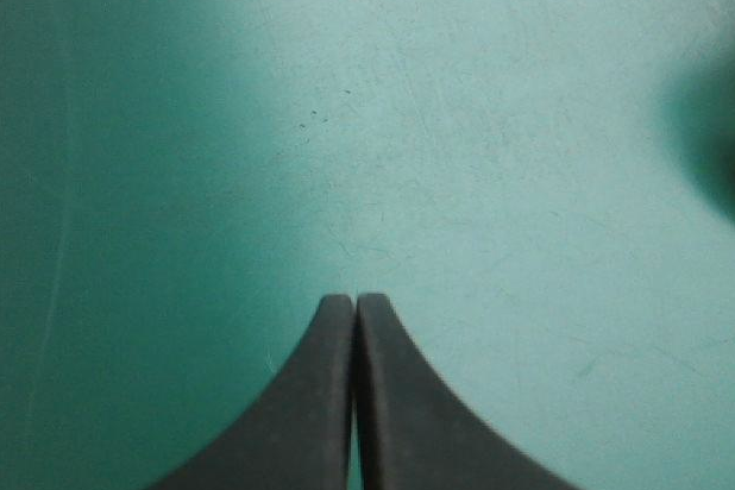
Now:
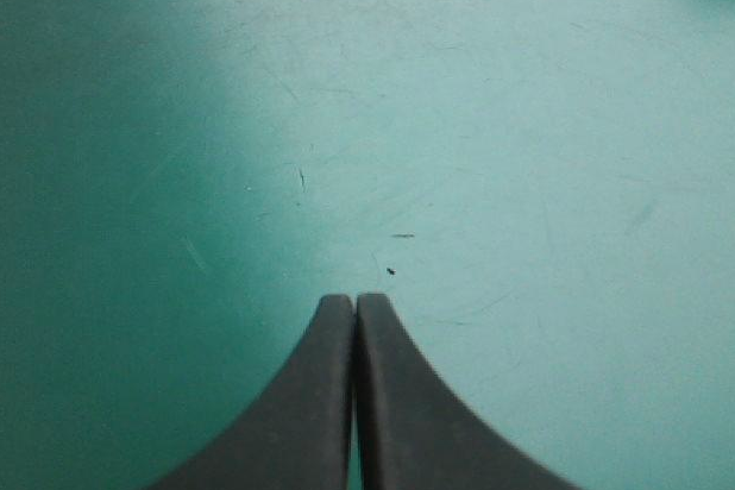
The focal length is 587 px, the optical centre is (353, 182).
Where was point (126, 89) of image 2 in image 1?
[232, 236]
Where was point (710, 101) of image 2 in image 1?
[637, 284]
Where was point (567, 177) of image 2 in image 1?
[531, 332]
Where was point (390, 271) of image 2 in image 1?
hidden
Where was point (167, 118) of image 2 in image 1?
[259, 261]
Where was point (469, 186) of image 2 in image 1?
[463, 332]
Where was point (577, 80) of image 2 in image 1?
[546, 258]
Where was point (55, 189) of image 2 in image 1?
[184, 308]
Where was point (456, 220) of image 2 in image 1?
[452, 357]
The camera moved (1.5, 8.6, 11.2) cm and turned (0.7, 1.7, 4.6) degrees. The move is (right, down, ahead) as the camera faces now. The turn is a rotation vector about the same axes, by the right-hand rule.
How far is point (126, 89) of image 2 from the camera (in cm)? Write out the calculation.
Same point in image 1: (232, 236)
Lens distortion: small
Corrected for the turn = (232, 236) rotated by (-0.7, -1.7, -4.6) degrees = (219, 254)
Shift in y = 254 - 89 = 165 px
Pixels from centre = 254 - 182 = 72 px
Depth = (focal length · move down - pixels from centre · move ahead) / shift = (587 · 8.6 - 72 · 11.2) / 165 = (5048.2 - 806.4) / 165 = 4241.8 / 165 = 25.7 cm
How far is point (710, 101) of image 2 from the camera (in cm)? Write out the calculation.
Same point in image 1: (637, 284)
Lens distortion: small
Corrected for the turn = (637, 284) rotated by (-0.7, -1.7, -4.6) degrees = (624, 268)
Shift in y = 268 - 101 = 167 px
Pixels from centre = 268 - 182 = 86 px
Depth = (focal length · move down - pixels from centre · move ahead) / shift = (587 · 8.6 - 86 · 11.2) / 167 = (5048.2 - 963.2) / 167 = 4085 / 167 = 24.5 cm
